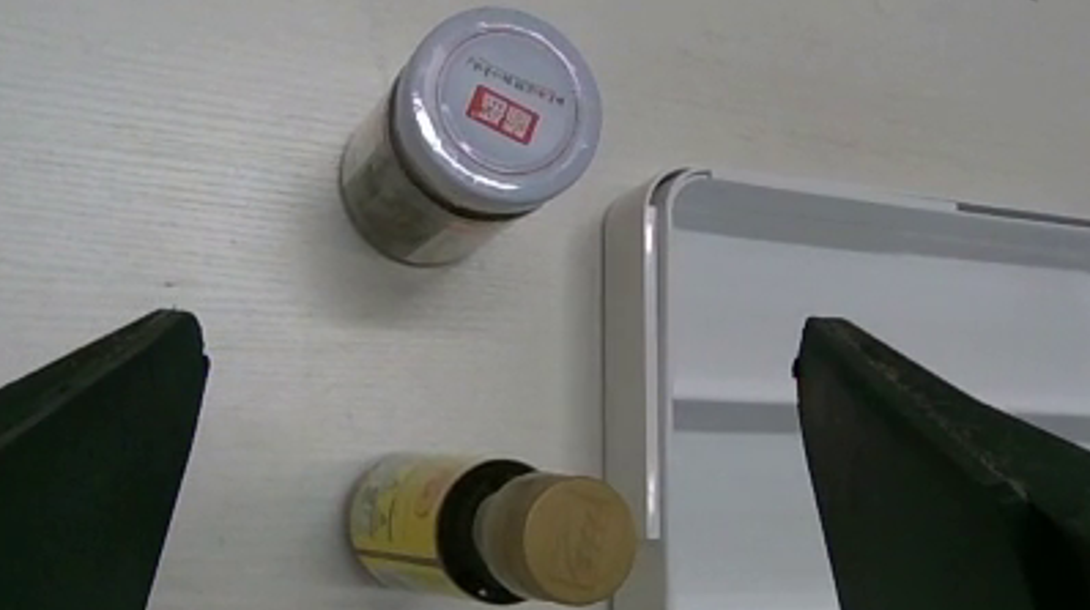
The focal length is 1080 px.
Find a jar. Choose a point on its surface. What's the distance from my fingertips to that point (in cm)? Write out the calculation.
Where the fingertips would meet: pixel (493, 339), depth: about 14.9 cm
Jar: pixel (483, 127), depth: about 31.2 cm
Forward = object depth - fingertip depth = 31.2 - 14.9 = 16.3 cm
Right of the fingertips: about -0.9 cm
Down from the fingertips: about -4.3 cm
Straight-line distance = sqrt(forward^2 + right^2 + down^2) = sqrt(16.3^2 + (-0.9)^2 + (-4.3)^2) = 16.9 cm
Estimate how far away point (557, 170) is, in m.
0.32
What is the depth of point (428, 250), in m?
0.37
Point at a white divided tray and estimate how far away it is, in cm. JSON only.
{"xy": [1055, 318], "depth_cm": 49.4}
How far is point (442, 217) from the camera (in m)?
0.33
